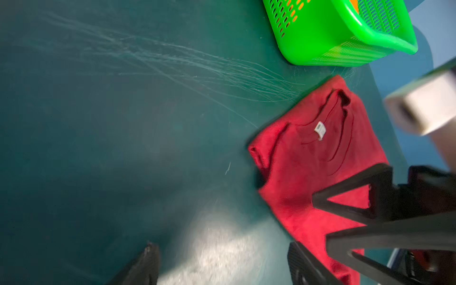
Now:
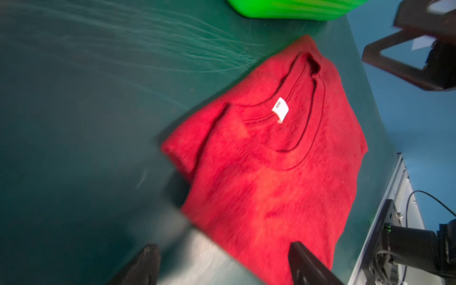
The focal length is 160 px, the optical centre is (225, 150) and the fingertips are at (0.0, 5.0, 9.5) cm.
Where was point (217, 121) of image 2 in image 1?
[281, 134]
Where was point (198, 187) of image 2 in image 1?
[271, 177]
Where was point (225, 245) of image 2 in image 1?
[285, 222]
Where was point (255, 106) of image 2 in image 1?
[304, 126]
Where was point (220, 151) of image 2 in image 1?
[284, 154]
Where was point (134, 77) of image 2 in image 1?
[226, 102]
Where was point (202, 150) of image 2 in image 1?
[273, 152]
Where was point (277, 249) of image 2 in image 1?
[320, 234]
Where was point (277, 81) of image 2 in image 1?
[317, 109]
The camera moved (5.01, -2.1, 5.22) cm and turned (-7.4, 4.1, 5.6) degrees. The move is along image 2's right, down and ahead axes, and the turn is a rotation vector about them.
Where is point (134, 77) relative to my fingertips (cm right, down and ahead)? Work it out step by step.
In image 1: (226, 102)
Lens distortion: small
With the camera's turn undone = (226, 102) rotated by (7.4, -4.1, -5.6) degrees = (208, 79)
Parallax in x = 208 - 134 = 74 px
Pixels from centre = 208 - 225 = -17 px
Depth = (focal length · move right - pixels from centre · move ahead) / parallax = (160 · 5.01 - (-17) · 5.22) / 74 = (801.6 - (-88.74)) / 74 = 890.34 / 74 = 12.0 cm
Right of the camera ≈ -6.9 cm
Down from the camera ≈ -5.1 cm
From the fingertips = (right, down, depth) - fingertips = (-6.9, -5.1, 12.0) - (0.0, 5.0, 9.5) = (-6.9, -10.1, 2.5) cm
Between the fingers? no
